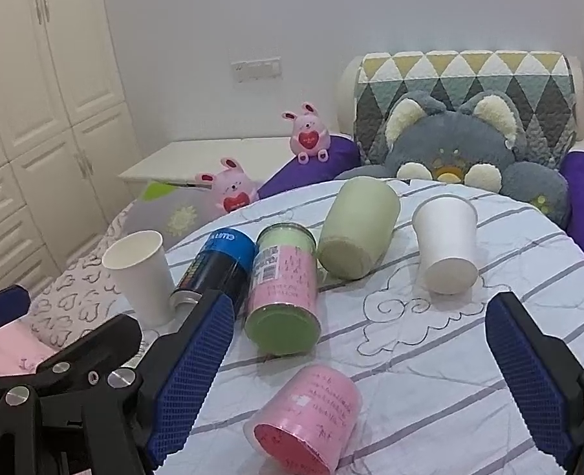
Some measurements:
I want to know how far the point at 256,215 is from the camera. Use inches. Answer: ~23.6 in
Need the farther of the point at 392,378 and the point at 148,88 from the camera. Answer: the point at 148,88
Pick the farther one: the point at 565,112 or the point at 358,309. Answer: the point at 565,112
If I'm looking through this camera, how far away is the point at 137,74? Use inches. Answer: ~74.3 in
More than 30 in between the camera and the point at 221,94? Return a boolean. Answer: true
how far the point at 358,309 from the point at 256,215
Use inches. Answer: ~10.4 in
